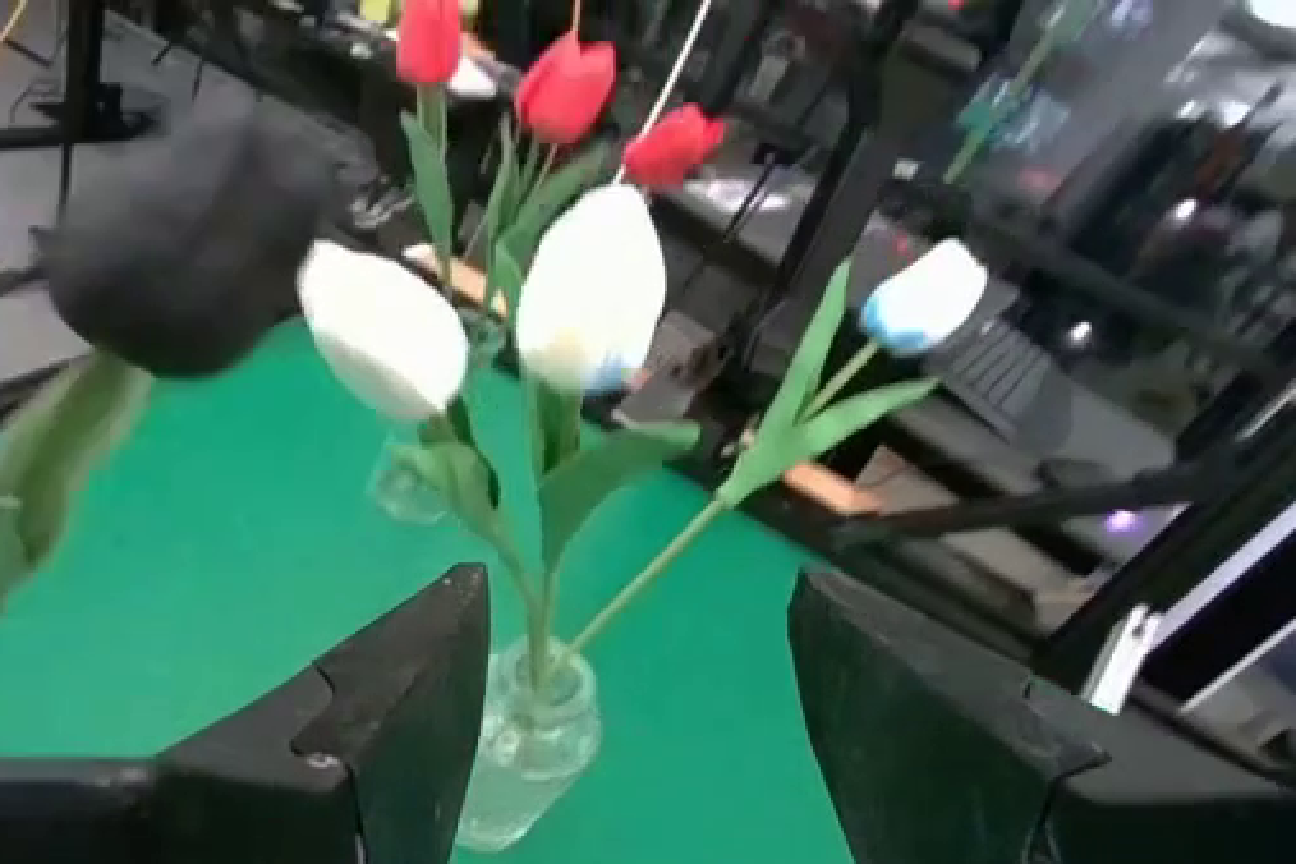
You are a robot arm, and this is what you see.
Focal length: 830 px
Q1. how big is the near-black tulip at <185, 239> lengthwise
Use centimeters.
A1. I make the near-black tulip at <185, 239> about 4.5 cm.

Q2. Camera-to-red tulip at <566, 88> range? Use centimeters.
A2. Approximately 38.0 cm.

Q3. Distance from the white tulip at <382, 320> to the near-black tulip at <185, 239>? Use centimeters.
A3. That's roughly 6.4 cm.

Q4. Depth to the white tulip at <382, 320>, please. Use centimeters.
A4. It's 17.9 cm away.

